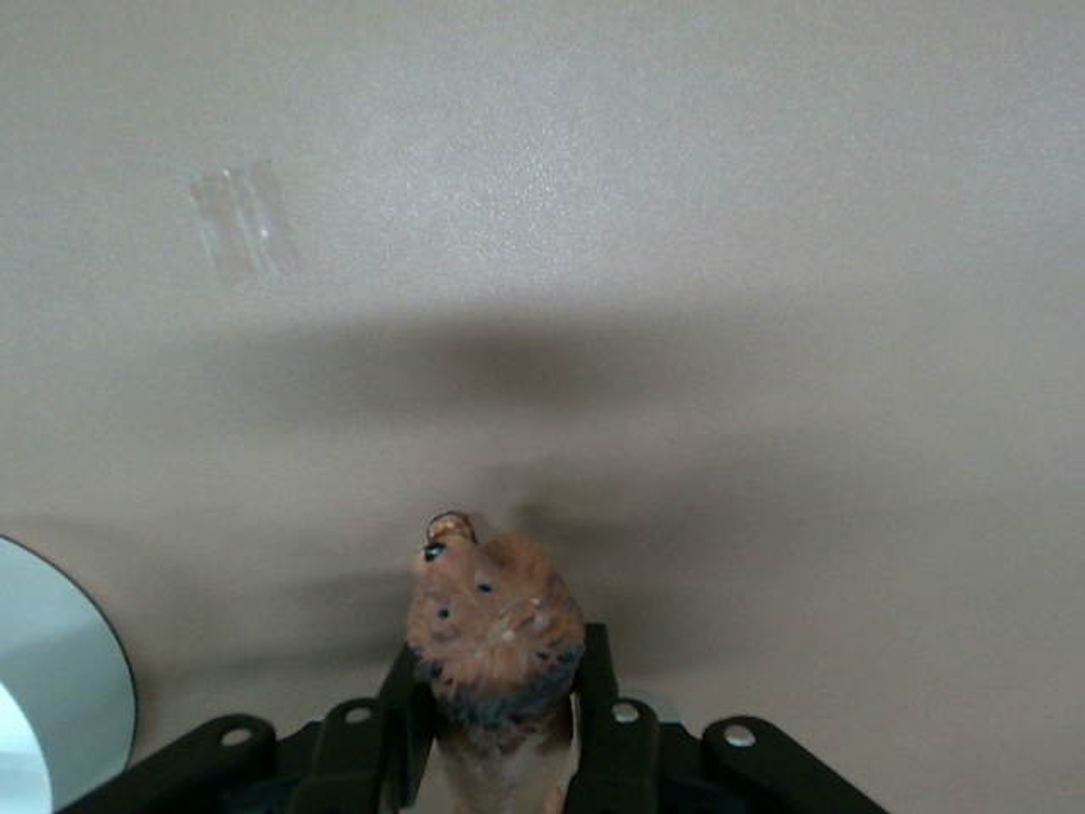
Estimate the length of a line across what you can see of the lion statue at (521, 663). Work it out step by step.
Real size: about 3.2 cm
Opposite edges: (417, 663), (580, 663)
Apparent size = 580 - 417 = 163 px
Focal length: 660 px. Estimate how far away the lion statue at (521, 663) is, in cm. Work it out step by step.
Depth = focal length * real size / apparent size = 660 * 3.2 / 163 = 13.0 cm
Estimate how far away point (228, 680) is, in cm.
20.3
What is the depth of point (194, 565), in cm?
19.5
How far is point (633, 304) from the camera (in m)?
0.185
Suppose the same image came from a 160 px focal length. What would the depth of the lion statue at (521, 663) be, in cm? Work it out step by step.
Depth = focal length * real size / apparent size = 160 * 3.2 / 163 = 3.1 cm
